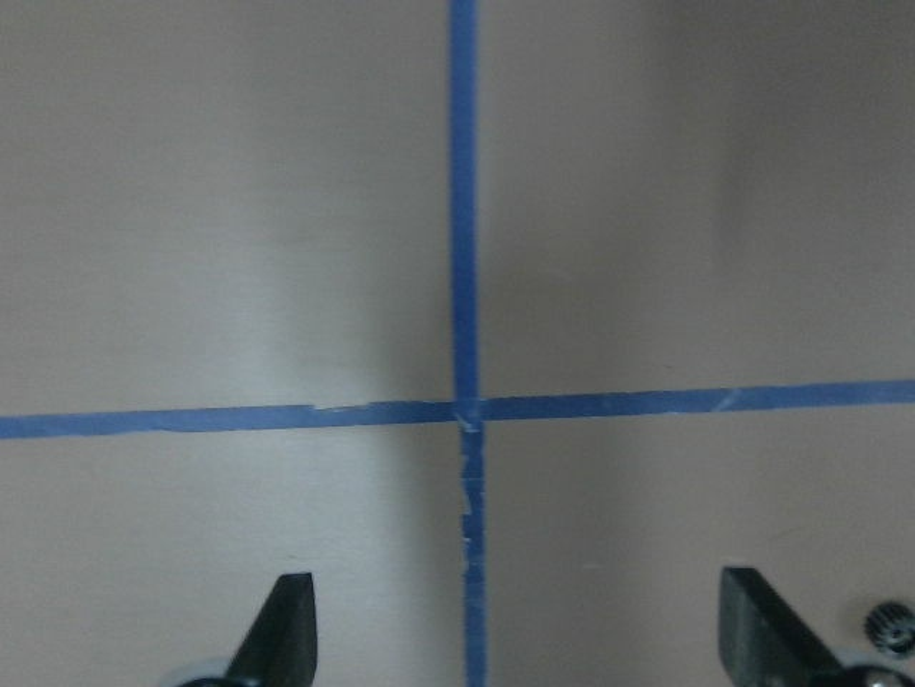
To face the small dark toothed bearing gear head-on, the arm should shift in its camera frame down.
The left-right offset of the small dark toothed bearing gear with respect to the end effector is 7 inches right.
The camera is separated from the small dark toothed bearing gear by 11 inches.
